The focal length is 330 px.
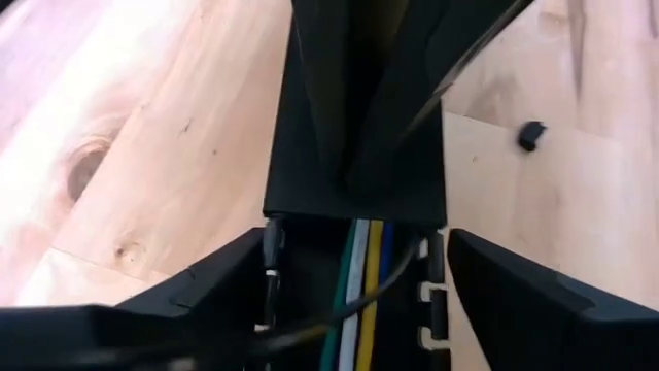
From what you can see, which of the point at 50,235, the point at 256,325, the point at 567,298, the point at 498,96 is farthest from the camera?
the point at 498,96

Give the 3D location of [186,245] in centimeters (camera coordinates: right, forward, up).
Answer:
(-5.8, 13.4, -2.3)

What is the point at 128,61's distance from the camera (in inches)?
6.58

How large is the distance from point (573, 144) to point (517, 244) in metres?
0.057

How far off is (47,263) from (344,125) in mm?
135

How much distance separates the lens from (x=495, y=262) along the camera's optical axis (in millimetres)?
80

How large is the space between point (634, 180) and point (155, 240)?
205 millimetres

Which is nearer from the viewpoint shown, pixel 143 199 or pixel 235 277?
pixel 235 277

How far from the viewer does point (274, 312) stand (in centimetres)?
9.4

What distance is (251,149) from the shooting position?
0.149 metres

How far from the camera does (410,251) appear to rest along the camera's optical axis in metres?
0.099

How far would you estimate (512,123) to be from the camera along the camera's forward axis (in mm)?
154

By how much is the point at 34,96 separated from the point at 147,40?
0.059m

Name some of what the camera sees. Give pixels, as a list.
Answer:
- cables (358, 278)

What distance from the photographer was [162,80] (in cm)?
16.3

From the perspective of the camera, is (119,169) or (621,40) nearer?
(119,169)

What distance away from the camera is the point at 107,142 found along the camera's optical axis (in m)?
0.151

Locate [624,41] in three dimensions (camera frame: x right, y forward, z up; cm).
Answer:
(15.2, 17.2, 7.7)
